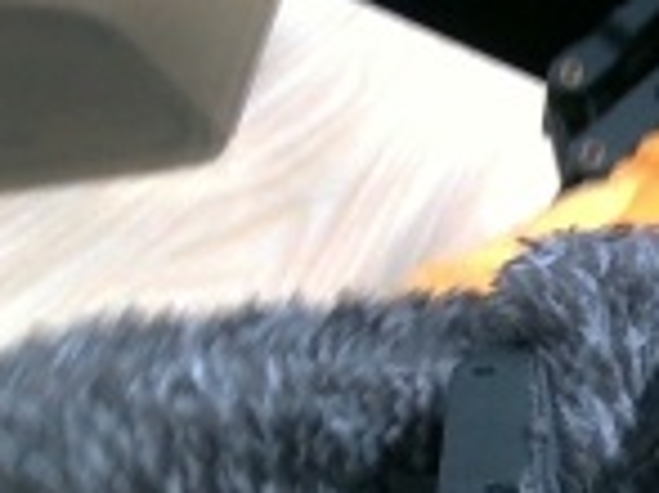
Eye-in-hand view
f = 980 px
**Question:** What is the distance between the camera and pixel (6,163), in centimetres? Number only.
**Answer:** 33.7

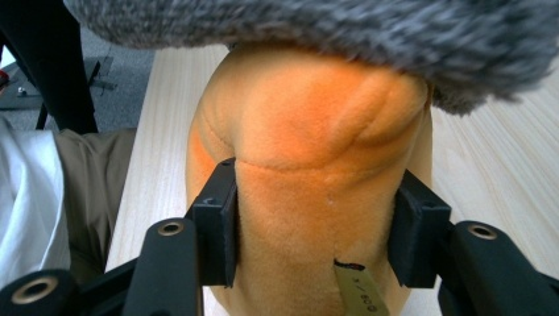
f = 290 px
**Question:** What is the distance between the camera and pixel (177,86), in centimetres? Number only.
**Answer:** 26.0

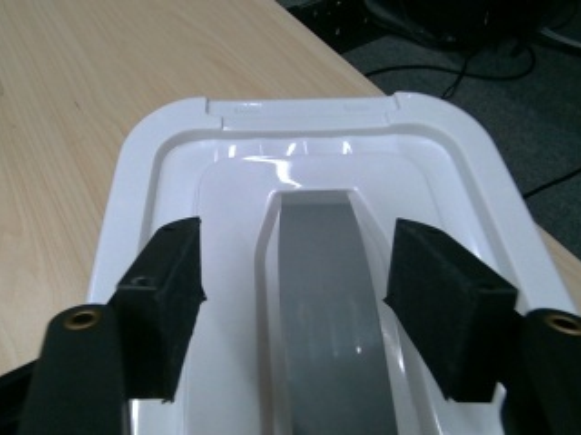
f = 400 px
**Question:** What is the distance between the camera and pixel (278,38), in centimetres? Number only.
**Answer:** 42.8

